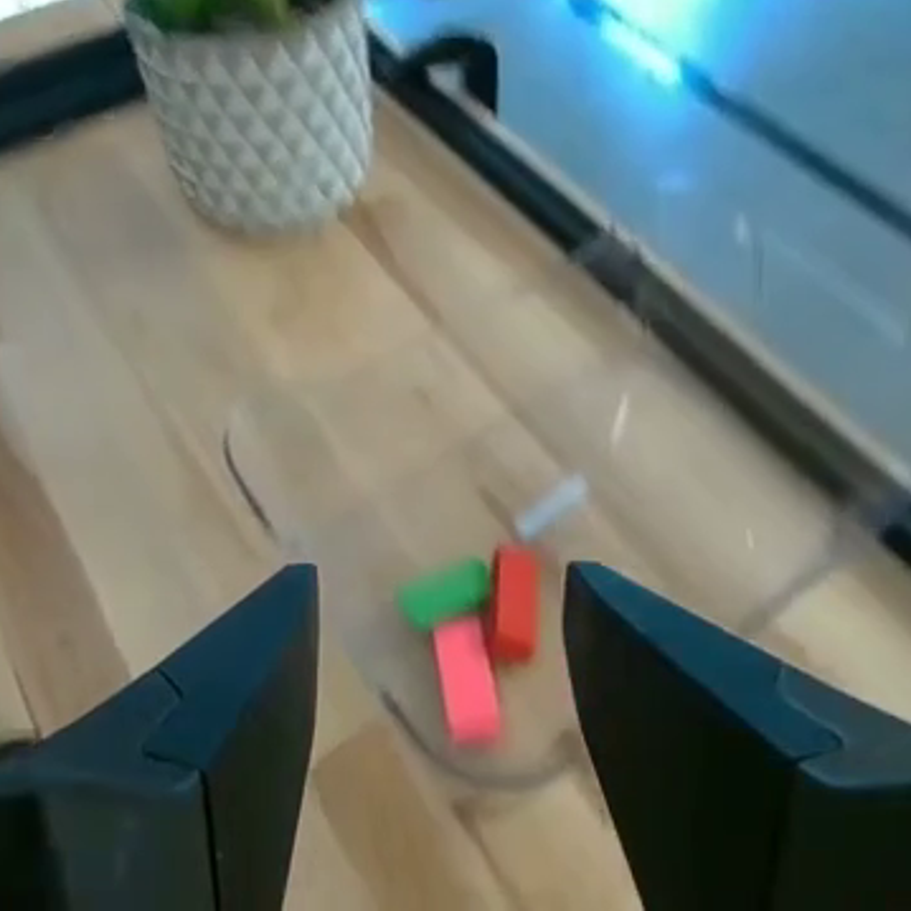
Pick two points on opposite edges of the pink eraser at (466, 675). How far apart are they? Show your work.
Real size ≈ 5.2 cm
Edges: (458, 620), (476, 743)
Size in the image = √((476 − 458)² + (743 − 620)²) = 124 px
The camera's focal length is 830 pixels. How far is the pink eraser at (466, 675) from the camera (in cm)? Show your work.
Distance = focal length × real size ÷ size in the image = 830 × 5.2 ÷ 124 = 34.8 cm
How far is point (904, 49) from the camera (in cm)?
226.4
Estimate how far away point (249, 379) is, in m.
0.460
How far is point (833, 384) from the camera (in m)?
0.435
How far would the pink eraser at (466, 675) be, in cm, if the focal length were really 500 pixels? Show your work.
Distance = focal length × real size ÷ size in the image = 500 × 5.2 ÷ 124 = 21.0 cm
